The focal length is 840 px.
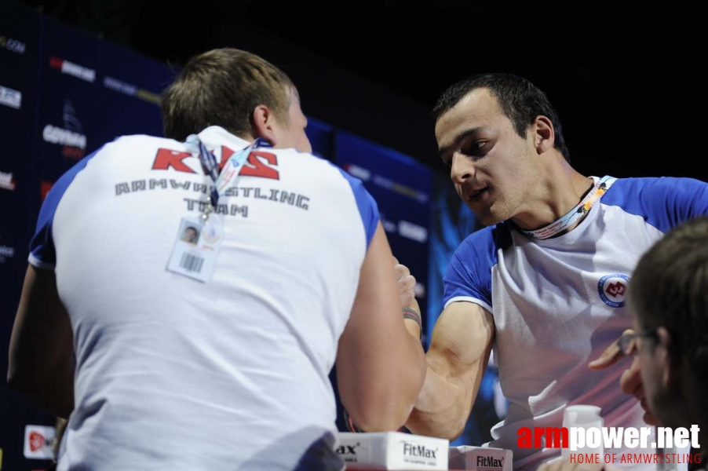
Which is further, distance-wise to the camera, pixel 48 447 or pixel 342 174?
pixel 48 447

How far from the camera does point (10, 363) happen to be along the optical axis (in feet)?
4.42

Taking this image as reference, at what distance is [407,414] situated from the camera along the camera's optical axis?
4.44ft

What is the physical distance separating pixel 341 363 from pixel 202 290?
278 mm

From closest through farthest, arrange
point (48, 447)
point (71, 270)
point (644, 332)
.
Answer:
point (644, 332)
point (71, 270)
point (48, 447)

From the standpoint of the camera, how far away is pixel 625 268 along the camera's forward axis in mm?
2121

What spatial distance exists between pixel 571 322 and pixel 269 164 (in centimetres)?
115

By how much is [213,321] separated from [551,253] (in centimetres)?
128

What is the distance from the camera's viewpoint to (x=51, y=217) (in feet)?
4.19

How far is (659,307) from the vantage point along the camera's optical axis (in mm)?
990

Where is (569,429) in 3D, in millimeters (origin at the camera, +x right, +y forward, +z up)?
(345, 1340, -311)

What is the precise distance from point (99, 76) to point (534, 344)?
2.41 metres

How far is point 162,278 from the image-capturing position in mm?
1162

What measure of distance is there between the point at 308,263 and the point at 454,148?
119 cm

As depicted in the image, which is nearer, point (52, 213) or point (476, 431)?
point (52, 213)

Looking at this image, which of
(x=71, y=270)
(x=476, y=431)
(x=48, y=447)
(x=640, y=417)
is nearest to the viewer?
(x=71, y=270)

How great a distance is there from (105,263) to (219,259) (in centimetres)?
16

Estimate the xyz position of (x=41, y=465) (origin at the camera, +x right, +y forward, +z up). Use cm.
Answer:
(-122, 325, -90)

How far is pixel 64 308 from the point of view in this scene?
4.34ft

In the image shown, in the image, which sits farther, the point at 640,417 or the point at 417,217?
the point at 417,217

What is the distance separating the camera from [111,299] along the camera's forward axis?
45.9 inches

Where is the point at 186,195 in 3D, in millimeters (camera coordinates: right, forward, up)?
(-244, 1220, 58)

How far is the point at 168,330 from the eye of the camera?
1.14 meters
